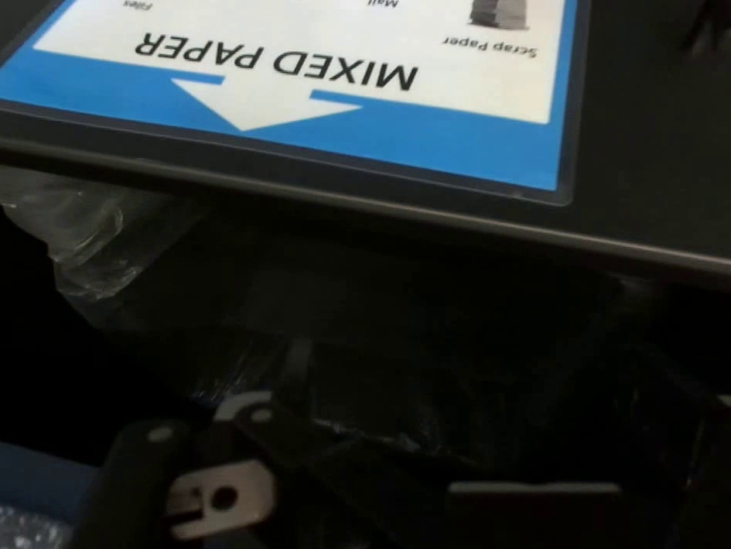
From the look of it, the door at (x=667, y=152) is 0.248 meters from the camera.
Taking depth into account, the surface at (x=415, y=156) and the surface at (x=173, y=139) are 0.111 meters apart.
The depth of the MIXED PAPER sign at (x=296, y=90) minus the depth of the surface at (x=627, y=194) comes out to 0.041 meters.
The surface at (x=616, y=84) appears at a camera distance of 0.273 meters.
